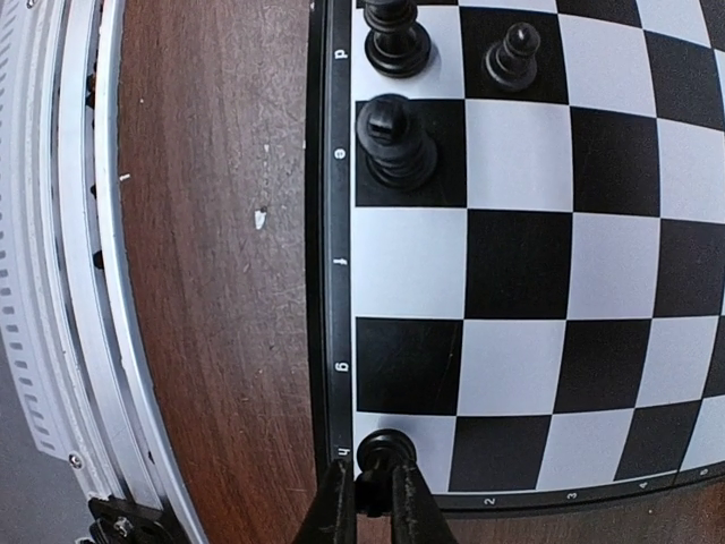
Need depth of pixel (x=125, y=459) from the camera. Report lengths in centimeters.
Close to 16 centimeters.
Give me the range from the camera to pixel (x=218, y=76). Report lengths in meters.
Pixel (x=218, y=76) sits about 0.13 meters away.
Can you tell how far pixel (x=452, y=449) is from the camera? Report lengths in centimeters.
I'd say 11 centimeters.
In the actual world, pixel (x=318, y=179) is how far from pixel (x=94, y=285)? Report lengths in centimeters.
My estimate is 12 centimeters.
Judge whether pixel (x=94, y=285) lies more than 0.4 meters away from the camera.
No
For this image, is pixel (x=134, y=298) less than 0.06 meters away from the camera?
No
